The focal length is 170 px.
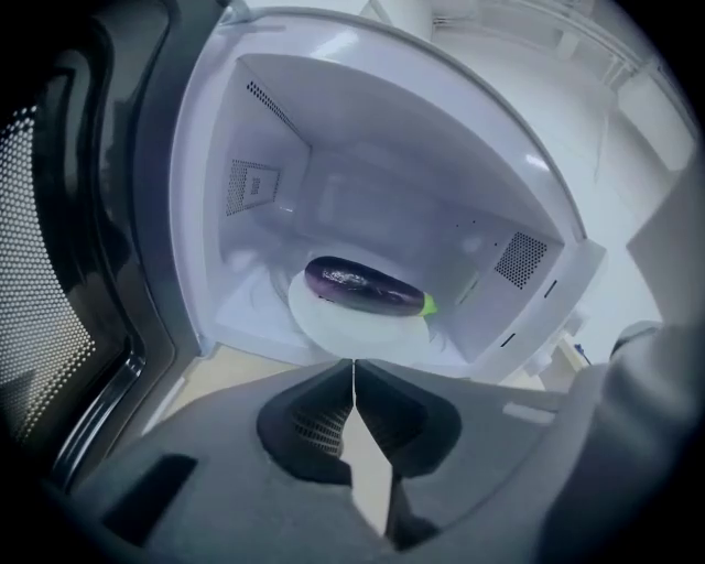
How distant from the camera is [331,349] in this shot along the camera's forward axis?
0.14m

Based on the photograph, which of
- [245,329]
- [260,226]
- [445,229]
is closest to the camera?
[245,329]

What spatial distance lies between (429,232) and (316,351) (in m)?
0.34

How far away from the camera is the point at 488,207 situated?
0.645ft

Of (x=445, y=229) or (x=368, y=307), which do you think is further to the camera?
(x=445, y=229)

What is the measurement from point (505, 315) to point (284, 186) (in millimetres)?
376

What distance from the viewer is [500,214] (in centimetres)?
17.9

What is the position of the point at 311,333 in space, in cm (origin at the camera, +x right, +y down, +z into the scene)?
(-3.8, 4.8, 14.3)

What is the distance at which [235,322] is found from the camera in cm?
12.4

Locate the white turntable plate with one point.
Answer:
(329,327)

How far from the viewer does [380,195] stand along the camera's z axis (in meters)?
0.32

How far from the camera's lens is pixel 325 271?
0.16 m

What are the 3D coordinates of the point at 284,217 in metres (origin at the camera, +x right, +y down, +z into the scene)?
(-0.130, -0.119, 0.291)

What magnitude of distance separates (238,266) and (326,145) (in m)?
0.26

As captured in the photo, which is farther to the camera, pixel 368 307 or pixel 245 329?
pixel 368 307

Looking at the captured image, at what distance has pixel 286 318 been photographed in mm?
152

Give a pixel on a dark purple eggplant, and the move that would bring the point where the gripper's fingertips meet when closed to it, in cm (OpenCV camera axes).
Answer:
(362,285), offset (0.1, -4.8, 5.0)

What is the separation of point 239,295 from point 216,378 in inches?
3.48

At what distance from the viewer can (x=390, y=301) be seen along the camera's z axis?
166mm
